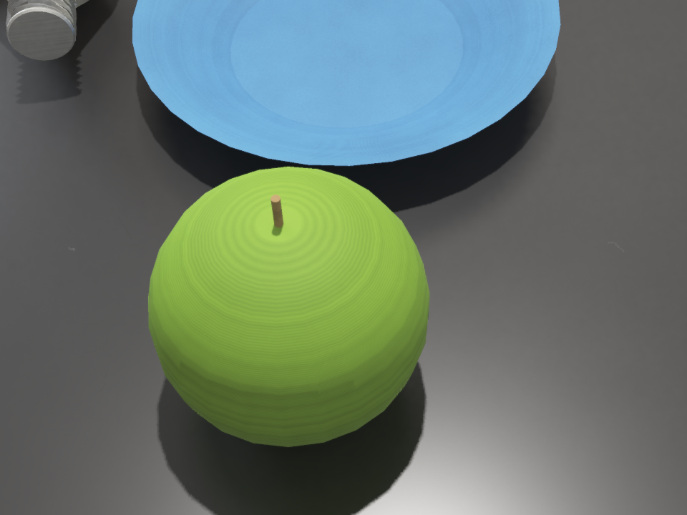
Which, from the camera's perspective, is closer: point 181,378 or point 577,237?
point 181,378

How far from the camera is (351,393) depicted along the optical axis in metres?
0.277

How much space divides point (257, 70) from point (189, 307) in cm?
16.7

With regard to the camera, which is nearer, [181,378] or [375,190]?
[181,378]

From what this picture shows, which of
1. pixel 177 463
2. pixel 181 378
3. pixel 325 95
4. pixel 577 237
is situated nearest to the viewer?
pixel 181 378

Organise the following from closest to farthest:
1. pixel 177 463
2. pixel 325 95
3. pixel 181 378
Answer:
pixel 181 378
pixel 177 463
pixel 325 95

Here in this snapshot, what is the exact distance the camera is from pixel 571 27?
431 mm

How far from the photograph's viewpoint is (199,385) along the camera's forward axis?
27.9 cm

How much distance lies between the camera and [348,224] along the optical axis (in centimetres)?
27.9

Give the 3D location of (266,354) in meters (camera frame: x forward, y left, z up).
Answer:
(0.267, 0.020, -0.025)

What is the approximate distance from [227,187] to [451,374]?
9.6 centimetres

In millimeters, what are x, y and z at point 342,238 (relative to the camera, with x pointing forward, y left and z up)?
(275, 0, 5)

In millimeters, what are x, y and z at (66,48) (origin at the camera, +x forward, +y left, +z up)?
(403, 106, 80)

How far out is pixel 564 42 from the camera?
426 millimetres

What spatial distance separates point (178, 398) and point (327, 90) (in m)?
0.141

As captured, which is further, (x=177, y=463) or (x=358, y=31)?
(x=358, y=31)

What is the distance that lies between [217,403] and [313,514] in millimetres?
51

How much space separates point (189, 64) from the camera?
0.408 metres

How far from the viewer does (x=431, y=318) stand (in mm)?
346

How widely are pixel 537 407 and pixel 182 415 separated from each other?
110 mm

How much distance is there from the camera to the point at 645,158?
386 millimetres

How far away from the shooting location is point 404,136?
379 mm

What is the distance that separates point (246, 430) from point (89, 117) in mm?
177
